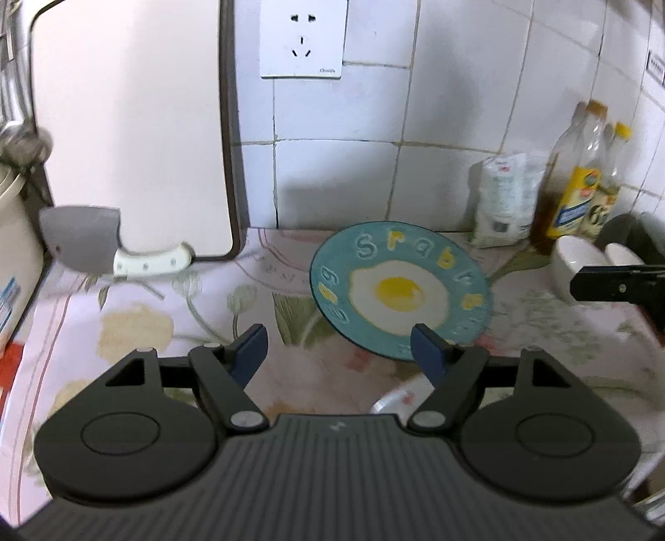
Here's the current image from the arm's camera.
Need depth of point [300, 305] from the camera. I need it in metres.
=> 0.329m
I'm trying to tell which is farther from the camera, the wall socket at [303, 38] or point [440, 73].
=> Point [440, 73]
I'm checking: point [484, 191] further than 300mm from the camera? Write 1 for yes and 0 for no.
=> 1
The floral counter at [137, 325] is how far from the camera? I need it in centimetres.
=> 28.6cm
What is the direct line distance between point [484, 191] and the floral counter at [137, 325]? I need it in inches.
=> 18.2in
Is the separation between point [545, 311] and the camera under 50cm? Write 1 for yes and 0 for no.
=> 1
